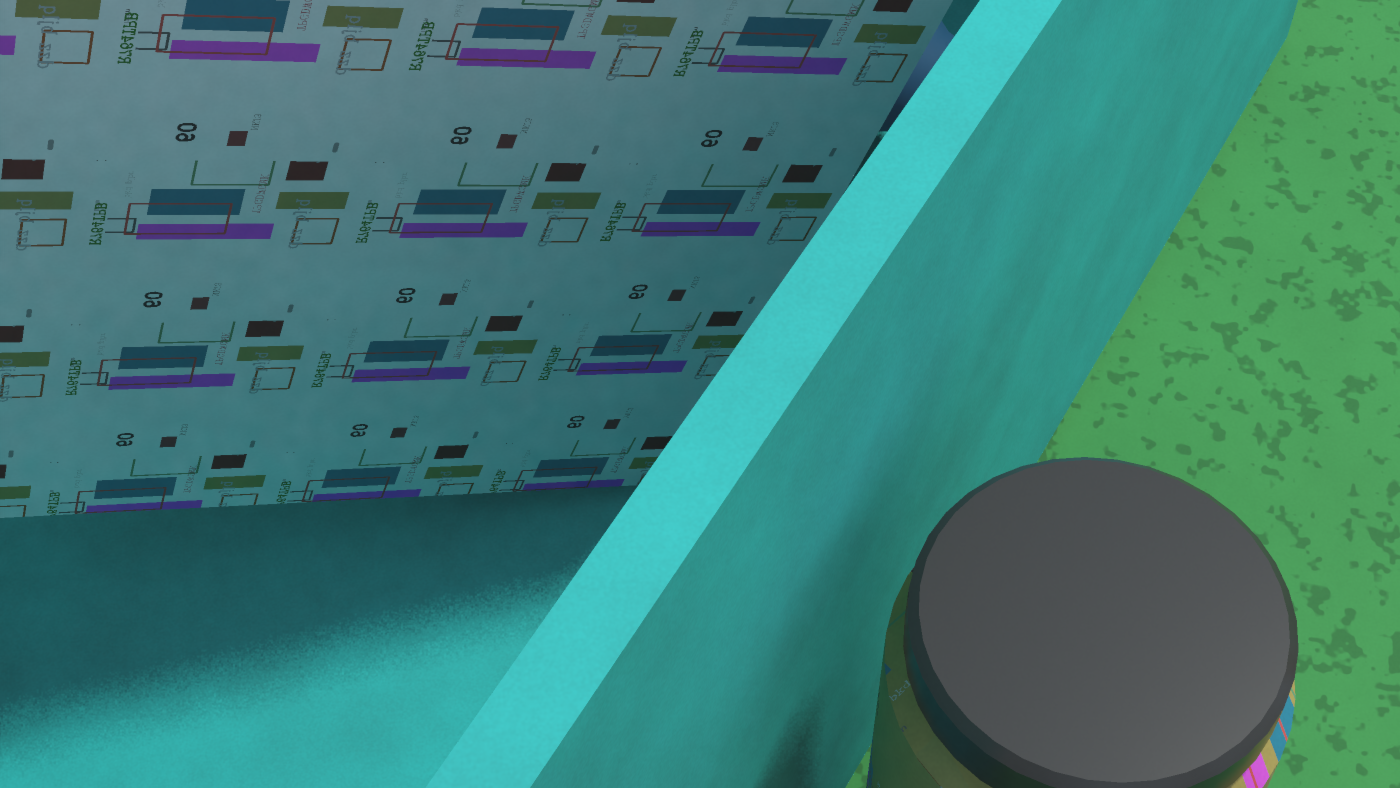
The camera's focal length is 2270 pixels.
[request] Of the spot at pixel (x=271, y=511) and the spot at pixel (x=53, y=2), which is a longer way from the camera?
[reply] The spot at pixel (x=271, y=511)
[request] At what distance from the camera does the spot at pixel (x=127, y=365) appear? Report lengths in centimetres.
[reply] 50.8 cm
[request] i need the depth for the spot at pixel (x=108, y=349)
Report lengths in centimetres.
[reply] 50.1 cm
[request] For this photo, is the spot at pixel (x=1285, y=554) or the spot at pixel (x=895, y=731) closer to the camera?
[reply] The spot at pixel (x=895, y=731)
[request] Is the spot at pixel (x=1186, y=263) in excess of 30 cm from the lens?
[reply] Yep
